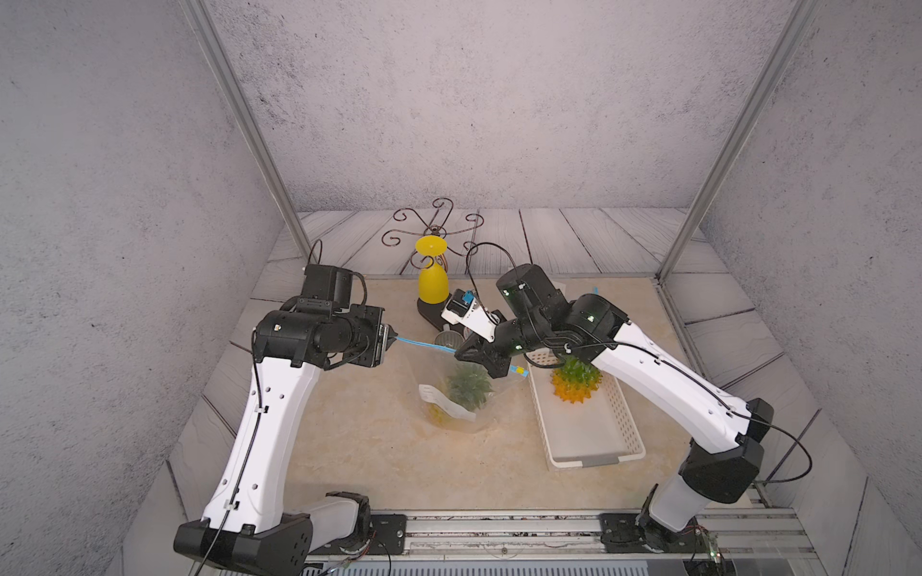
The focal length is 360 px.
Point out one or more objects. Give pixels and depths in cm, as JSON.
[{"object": "aluminium mounting rail", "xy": [454, 535], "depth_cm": 75.9}]
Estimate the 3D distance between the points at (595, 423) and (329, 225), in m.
0.940
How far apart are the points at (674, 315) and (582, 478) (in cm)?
65.1
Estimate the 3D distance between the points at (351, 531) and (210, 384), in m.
0.417
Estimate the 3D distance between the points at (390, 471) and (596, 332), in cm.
62.0
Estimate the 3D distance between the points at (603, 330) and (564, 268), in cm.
82.5
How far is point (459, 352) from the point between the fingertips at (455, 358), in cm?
2.6
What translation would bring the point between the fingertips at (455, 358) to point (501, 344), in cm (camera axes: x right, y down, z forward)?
7.4, -3.3, -8.1
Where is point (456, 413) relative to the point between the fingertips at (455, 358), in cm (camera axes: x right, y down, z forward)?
-0.4, 13.0, 10.6
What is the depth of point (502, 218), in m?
1.105
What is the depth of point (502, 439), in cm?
88.0
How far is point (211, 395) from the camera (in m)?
0.749
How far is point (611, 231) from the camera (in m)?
1.143
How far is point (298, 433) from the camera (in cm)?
39.9
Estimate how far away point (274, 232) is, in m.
1.023
